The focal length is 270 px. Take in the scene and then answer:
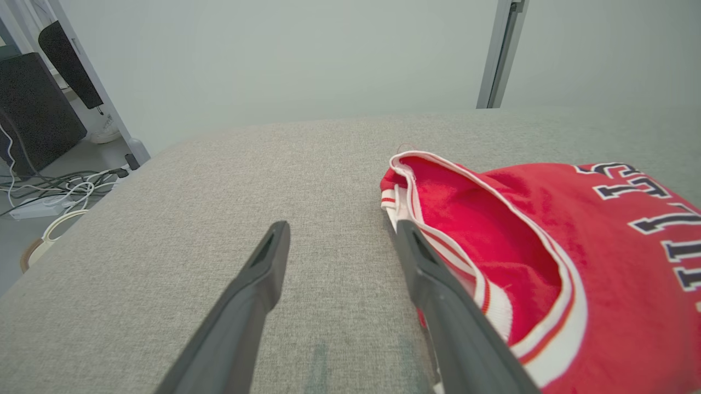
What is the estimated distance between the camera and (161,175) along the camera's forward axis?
326 mm

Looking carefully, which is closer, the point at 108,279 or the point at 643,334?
the point at 643,334

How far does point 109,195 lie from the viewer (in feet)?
1.039

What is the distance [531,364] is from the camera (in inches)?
4.19

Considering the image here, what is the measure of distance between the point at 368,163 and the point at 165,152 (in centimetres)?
32.9

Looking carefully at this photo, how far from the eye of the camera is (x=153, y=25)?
22.74 inches

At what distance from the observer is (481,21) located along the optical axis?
0.574 meters

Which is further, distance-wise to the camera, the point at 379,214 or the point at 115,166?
the point at 115,166

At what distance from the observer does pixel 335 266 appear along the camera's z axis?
0.188 meters

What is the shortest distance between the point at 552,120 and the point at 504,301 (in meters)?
0.333

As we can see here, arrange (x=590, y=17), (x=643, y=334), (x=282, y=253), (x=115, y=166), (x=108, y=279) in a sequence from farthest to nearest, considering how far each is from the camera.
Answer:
(x=115, y=166), (x=590, y=17), (x=108, y=279), (x=643, y=334), (x=282, y=253)

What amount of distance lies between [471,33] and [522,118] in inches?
13.97

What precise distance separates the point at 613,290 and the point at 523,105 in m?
0.725

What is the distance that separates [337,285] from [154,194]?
9.62 inches

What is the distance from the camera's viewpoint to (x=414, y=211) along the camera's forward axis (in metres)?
0.177

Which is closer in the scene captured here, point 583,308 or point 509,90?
point 583,308

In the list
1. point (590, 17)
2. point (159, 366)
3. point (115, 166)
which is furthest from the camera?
point (115, 166)

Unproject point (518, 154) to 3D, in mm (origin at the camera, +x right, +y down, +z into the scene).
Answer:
(174, -57, 276)

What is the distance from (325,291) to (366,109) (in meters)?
0.613

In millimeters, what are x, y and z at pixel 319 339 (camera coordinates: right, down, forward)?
(-19, 75, 154)

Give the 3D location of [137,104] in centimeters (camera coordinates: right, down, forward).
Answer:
(-58.1, -28.3, 70.8)

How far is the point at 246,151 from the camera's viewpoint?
34.7 cm

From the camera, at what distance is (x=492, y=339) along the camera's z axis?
0.193 feet
